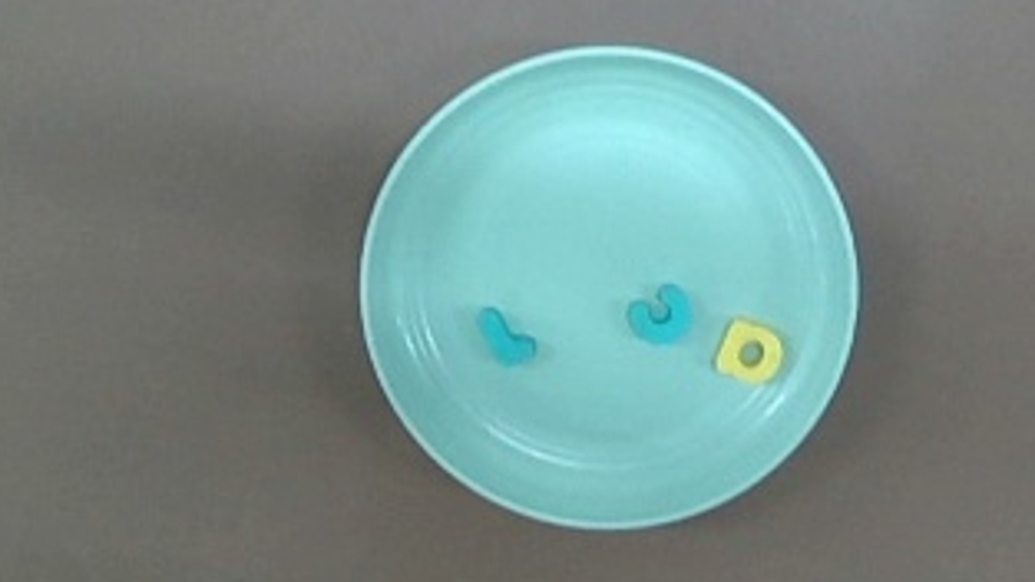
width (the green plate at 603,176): 198 millimeters
